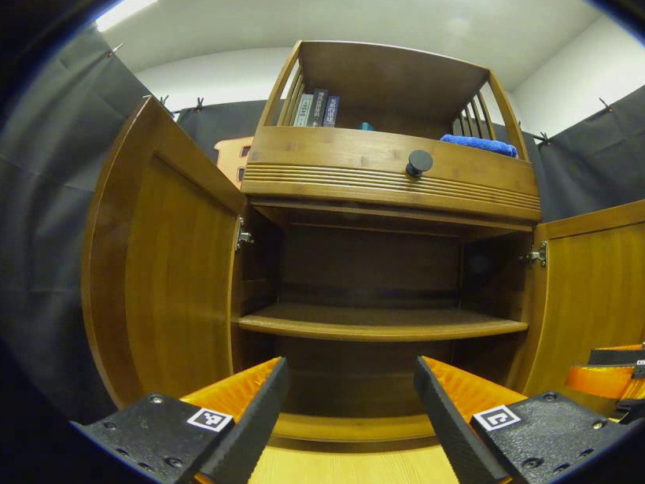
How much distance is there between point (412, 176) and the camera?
1.214 feet

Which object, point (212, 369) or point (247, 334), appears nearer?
point (212, 369)

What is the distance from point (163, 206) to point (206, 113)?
121.9 centimetres

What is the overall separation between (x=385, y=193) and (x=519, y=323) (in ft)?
1.278

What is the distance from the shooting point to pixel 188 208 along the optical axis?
236mm

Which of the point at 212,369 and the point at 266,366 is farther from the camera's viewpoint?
the point at 212,369

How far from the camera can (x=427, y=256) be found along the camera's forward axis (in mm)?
692

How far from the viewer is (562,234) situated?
0.279 meters

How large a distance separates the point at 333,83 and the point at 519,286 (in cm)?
80.5

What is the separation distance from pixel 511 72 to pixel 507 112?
1782 millimetres

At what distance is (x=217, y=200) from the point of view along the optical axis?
11.81 inches

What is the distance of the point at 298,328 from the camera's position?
1.249 feet

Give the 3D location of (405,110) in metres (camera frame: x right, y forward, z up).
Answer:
(0.276, 0.733, 0.523)

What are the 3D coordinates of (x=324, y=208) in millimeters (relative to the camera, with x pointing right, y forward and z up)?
(3, 388, 58)

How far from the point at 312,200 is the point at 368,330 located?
26.1cm

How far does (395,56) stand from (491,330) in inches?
30.51

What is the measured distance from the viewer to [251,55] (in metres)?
1.313

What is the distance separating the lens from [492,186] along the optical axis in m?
0.356

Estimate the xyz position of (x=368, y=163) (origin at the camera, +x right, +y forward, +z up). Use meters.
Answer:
(0.072, 0.381, 0.144)

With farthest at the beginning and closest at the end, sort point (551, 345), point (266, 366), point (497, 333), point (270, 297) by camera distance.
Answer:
1. point (270, 297)
2. point (497, 333)
3. point (551, 345)
4. point (266, 366)

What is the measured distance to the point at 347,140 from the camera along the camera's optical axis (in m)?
0.394

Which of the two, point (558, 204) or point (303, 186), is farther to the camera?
point (558, 204)

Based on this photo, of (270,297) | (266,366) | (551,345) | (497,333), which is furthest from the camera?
(270,297)
